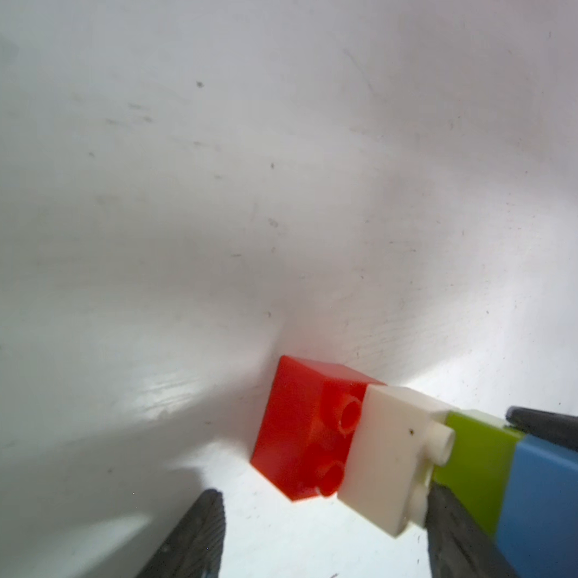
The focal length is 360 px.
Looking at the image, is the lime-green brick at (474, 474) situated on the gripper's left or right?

right

